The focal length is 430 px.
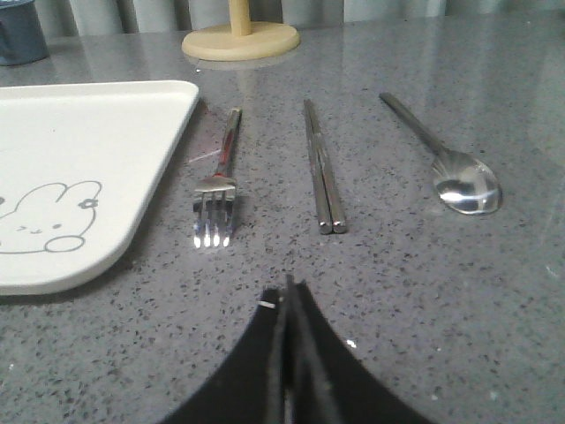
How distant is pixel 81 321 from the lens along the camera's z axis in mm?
187

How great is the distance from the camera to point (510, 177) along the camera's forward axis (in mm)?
262

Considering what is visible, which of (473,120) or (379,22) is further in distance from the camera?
(379,22)

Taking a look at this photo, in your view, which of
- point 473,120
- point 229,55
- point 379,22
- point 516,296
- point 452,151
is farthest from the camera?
point 379,22

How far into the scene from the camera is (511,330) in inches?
6.76

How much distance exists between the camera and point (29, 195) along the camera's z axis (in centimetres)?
27.3

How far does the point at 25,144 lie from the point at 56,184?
0.261 feet

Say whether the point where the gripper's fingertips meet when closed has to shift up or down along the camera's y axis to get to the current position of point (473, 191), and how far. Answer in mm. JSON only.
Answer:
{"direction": "up", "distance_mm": 38}

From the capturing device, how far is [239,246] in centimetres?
22.3

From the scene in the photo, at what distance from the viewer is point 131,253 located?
0.22m

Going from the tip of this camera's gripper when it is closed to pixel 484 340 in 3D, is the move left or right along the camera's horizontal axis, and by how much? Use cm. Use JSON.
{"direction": "right", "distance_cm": 7.5}

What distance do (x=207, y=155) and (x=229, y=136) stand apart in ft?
0.08

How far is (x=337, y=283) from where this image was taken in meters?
0.20

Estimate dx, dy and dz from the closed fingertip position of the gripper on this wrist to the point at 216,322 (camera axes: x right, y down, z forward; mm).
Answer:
(-29, 19, 66)

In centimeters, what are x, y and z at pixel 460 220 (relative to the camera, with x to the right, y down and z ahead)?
(9.5, 1.0, 23.0)

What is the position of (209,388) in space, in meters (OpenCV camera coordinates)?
(-0.011, 0.030, 0.071)

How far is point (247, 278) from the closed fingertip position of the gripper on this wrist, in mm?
88

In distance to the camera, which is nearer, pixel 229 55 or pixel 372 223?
pixel 372 223

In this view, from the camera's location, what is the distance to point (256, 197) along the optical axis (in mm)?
260

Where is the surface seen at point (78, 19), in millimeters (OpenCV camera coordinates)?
(-293, -264, 638)

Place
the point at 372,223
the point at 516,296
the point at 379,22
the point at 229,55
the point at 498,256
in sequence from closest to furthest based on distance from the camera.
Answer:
the point at 516,296, the point at 498,256, the point at 372,223, the point at 229,55, the point at 379,22

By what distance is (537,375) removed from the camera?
0.508 feet

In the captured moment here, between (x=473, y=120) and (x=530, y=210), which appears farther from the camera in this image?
(x=473, y=120)

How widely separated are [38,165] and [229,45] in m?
0.28

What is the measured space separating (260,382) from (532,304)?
15.5 centimetres

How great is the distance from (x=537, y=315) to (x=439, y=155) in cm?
13.0

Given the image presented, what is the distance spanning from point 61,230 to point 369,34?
46.8 cm
